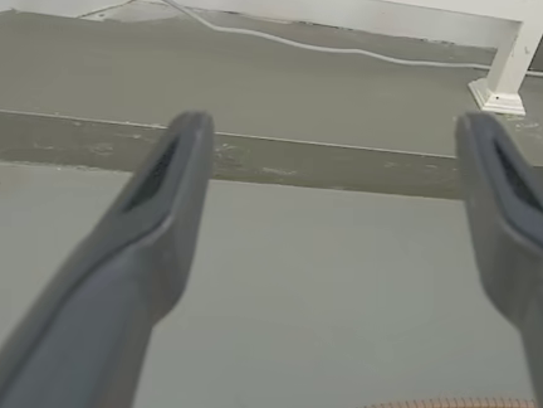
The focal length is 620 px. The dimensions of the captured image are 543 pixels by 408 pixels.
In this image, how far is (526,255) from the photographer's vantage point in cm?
8.2

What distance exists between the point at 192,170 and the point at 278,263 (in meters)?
0.612

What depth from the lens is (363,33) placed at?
100.2cm

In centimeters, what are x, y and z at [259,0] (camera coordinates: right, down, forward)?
(-2.1, -33.9, 99.7)

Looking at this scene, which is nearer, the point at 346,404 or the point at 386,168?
the point at 346,404

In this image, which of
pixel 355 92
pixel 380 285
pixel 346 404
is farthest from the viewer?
pixel 355 92

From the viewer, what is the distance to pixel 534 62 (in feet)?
3.331

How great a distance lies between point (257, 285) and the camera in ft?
2.261

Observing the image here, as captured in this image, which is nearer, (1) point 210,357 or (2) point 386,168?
(1) point 210,357

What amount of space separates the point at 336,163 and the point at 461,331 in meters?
0.246

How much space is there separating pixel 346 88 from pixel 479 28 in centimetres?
33.9

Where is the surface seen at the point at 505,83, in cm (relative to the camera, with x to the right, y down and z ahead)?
(34.1, -17.3, 86.2)

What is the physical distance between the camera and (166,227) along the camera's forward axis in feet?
0.308

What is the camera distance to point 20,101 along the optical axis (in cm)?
73.6

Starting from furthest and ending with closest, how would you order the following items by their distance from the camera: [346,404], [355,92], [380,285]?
[355,92]
[380,285]
[346,404]

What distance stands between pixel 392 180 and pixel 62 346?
0.752m

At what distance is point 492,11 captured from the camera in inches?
30.52

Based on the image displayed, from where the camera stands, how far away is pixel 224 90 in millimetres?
816

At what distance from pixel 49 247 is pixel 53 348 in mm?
645

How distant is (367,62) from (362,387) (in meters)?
0.502

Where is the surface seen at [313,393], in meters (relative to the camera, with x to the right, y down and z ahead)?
(0.040, 0.174, 0.610)

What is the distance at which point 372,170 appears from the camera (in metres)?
0.791
